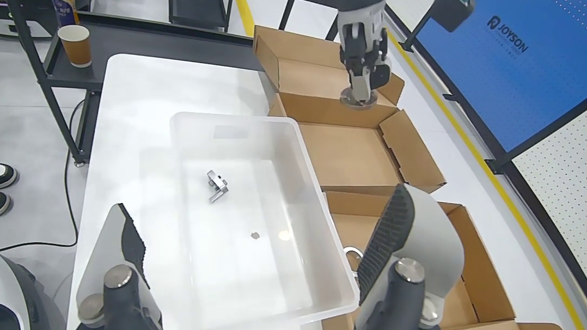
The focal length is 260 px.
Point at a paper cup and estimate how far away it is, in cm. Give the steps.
Location: (73, 36)
Edges: (73, 25), (76, 67)
Size in pixels = √((76 − 73)² + (67 − 25)²) = 42 px
Physical size ≈ 10.9 cm
Distance from the camera = focal length × physical size ÷ size in pixels = 260 × 10.9 ÷ 42 = 67.5 cm
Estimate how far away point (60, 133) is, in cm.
105.3
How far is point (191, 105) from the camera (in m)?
0.491
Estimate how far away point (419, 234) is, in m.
0.078
